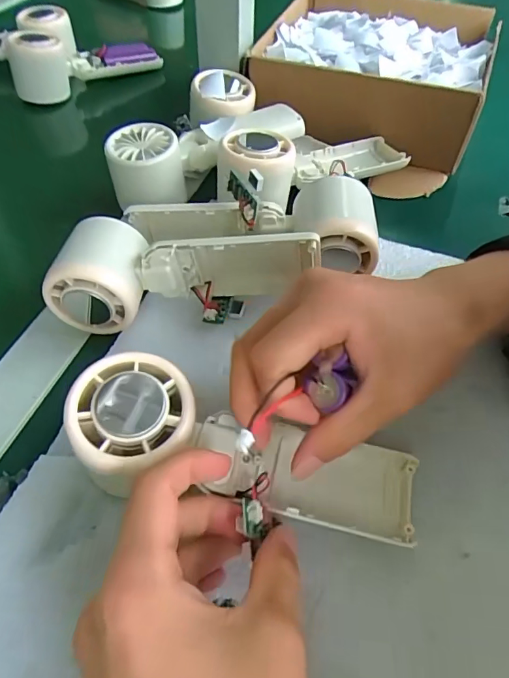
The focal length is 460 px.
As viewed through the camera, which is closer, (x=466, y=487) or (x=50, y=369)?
(x=466, y=487)

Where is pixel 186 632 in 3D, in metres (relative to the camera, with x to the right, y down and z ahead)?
(-0.020, 0.085, 0.136)

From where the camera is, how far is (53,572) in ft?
0.686

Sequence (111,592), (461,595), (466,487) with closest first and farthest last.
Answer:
(111,592), (461,595), (466,487)

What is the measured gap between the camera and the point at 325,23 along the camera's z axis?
0.474m

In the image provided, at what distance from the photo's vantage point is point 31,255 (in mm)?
778

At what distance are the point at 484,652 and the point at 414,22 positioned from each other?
559 mm

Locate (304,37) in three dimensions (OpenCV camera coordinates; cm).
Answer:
(4.8, -28.9, 44.0)

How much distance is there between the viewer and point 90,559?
0.215m

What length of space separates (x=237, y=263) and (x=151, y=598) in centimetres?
19.9

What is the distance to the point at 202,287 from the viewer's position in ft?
0.985

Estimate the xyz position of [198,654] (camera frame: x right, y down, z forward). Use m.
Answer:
(-0.016, 0.090, 0.133)

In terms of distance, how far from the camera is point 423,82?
1.227 feet

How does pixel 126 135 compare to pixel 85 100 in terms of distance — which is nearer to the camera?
pixel 126 135

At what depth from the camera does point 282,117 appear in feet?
1.307

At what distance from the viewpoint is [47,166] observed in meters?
0.625

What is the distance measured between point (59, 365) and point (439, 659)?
24.6 centimetres

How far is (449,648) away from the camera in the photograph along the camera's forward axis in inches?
7.89

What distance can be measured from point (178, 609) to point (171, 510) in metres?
0.031

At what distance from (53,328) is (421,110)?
339 mm

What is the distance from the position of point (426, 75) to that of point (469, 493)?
0.329 metres

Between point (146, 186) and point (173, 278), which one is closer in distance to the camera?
point (173, 278)

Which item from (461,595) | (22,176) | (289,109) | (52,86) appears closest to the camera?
(461,595)
